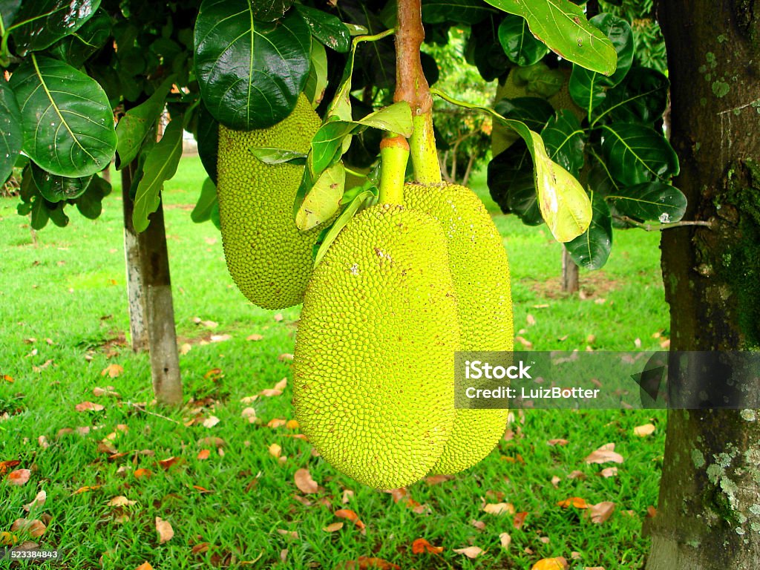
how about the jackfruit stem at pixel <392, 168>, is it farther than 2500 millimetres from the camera no
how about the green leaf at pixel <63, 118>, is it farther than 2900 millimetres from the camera no
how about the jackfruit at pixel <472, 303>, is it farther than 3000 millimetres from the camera no
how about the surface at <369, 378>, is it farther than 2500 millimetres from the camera no
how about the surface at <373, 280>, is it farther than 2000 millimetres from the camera no
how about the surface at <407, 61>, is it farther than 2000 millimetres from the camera no
